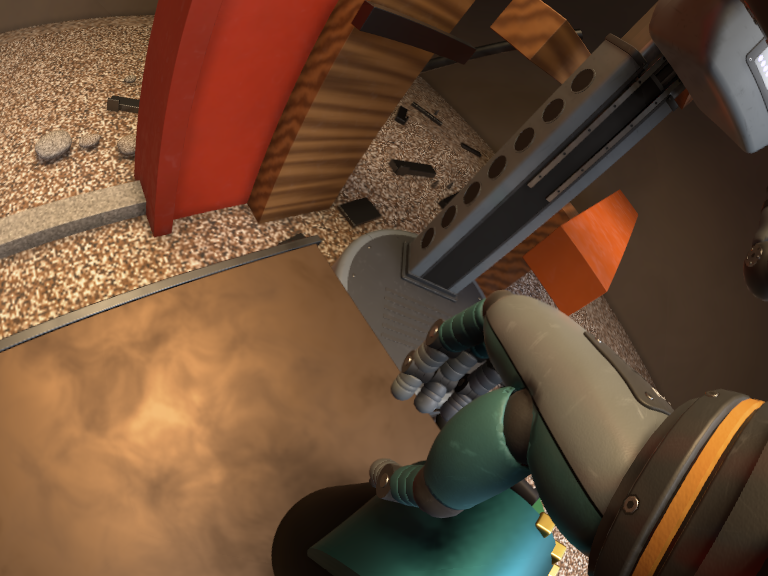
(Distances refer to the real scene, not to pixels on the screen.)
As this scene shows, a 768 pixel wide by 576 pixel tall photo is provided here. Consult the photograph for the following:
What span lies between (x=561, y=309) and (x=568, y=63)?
1.712 feet

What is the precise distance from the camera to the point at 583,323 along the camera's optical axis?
166.2 centimetres

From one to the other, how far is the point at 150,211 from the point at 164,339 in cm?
59.8

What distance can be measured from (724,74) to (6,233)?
125.3cm

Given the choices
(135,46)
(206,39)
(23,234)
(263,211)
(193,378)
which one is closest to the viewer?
(193,378)

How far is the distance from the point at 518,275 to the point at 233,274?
0.994m

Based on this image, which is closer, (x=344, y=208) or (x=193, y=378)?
(x=193, y=378)

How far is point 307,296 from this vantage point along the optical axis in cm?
40.0

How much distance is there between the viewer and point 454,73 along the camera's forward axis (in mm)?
2223

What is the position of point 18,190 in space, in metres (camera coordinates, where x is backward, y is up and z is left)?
(-0.570, 0.255, 0.954)

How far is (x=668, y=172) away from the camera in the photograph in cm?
152.3

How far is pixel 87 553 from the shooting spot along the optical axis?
0.514 ft

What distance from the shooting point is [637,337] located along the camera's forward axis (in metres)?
1.917

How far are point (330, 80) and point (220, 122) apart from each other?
0.803 feet

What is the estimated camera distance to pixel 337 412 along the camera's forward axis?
34.5 centimetres

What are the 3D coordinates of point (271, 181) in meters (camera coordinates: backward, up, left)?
(-0.839, 0.264, 0.279)

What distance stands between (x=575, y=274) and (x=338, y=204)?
763 millimetres

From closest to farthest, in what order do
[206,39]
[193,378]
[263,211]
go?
1. [193,378]
2. [206,39]
3. [263,211]

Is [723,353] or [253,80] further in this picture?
[723,353]

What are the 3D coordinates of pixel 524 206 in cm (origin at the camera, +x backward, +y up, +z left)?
(-61.4, 14.9, -25.6)

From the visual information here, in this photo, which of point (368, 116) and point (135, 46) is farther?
point (135, 46)

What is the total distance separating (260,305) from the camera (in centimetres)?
36.3

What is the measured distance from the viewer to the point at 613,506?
51 mm
